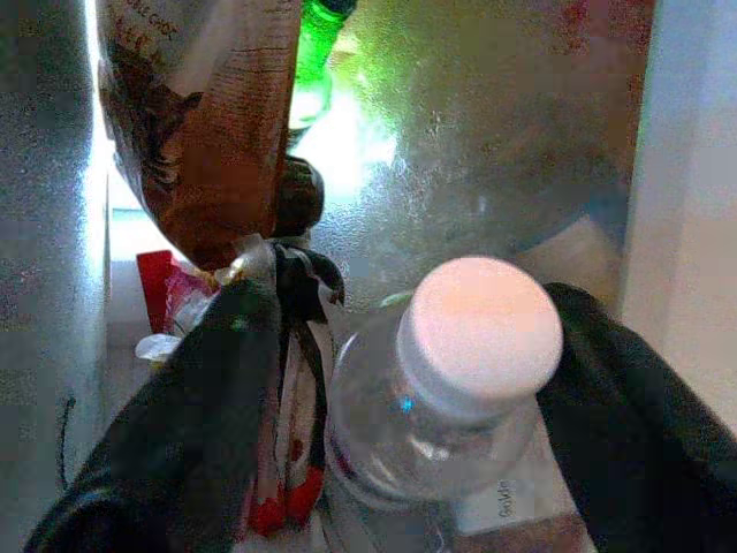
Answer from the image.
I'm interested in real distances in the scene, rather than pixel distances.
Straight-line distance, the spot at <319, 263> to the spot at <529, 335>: 242 mm.
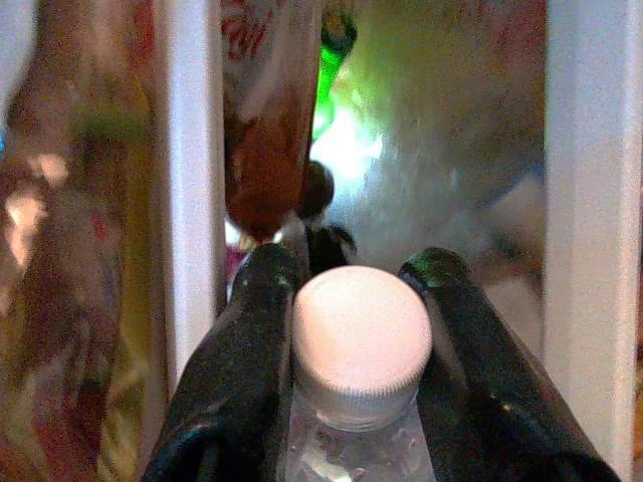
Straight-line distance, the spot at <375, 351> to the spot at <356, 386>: 7 mm.
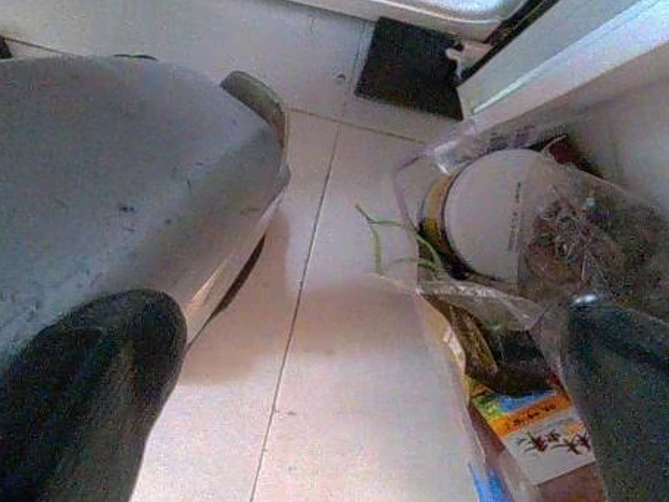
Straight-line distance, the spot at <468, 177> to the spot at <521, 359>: 119 mm.
